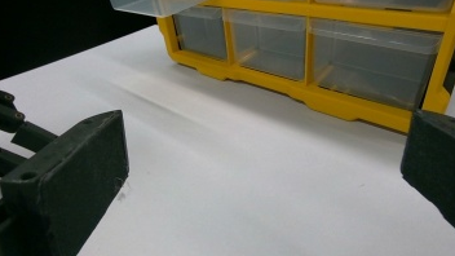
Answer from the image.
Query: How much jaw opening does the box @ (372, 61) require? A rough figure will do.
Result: Around 11 cm
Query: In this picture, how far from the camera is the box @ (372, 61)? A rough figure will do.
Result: Around 28 cm
